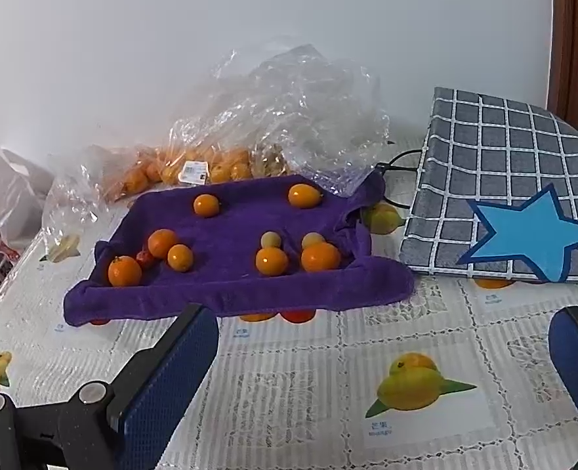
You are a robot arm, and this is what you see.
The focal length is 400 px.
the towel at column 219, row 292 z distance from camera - 40.4 cm.
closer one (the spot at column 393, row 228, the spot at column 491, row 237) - The spot at column 491, row 237.
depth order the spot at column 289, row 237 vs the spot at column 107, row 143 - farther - The spot at column 107, row 143.
